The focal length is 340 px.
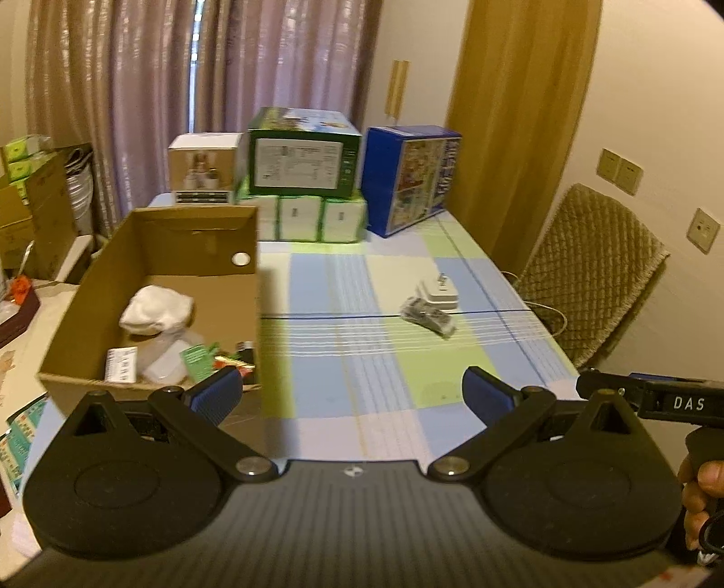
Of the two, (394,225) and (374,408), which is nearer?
(374,408)

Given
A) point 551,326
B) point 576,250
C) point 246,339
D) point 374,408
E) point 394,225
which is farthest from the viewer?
point 551,326

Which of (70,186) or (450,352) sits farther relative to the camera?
(70,186)

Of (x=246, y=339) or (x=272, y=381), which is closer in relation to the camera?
(x=272, y=381)

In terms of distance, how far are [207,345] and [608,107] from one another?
123.3 centimetres

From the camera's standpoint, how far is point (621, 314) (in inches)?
27.93

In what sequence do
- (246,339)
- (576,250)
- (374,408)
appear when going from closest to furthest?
(374,408), (246,339), (576,250)

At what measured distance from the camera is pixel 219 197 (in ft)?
2.030

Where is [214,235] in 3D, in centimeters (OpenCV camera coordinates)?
(-22.0, -8.1, 50.0)

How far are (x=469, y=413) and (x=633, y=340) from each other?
0.753 metres

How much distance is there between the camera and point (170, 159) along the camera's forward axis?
546 millimetres

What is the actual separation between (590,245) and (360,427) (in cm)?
89.3

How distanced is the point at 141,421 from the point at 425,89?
108.3 cm

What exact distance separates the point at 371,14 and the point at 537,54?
878 mm

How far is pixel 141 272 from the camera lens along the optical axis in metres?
0.490

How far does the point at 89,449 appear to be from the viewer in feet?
0.168

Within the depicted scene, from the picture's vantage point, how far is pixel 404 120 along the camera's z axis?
1057 millimetres

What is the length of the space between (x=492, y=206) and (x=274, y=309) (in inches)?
31.86

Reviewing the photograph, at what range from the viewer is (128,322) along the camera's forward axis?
0.381m

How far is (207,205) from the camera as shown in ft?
2.033

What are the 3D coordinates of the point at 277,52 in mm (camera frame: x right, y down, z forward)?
(-341, -1048, 1223)

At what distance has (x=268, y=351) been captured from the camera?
44.3cm

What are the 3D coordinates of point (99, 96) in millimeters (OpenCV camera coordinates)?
(-1182, -888, 1049)
